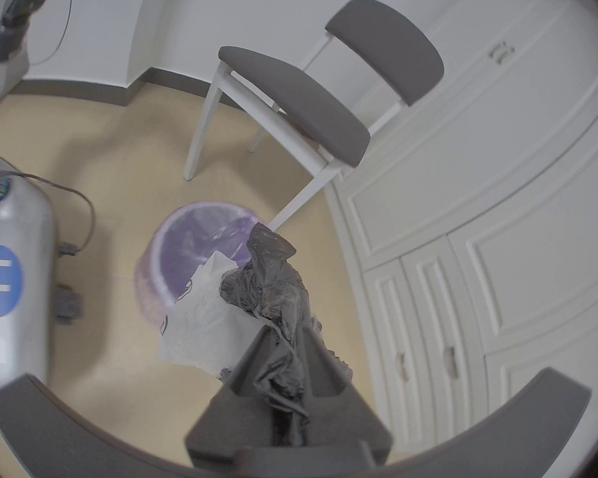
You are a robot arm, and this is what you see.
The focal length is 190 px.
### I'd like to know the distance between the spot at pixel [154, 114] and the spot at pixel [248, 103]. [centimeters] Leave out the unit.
63.1

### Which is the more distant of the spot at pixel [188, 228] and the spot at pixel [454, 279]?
spot at pixel [454, 279]

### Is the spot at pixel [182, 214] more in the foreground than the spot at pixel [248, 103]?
Yes

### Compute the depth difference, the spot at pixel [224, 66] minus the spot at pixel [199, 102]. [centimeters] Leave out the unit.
-48.3

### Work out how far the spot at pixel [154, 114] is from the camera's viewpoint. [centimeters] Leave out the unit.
58.1

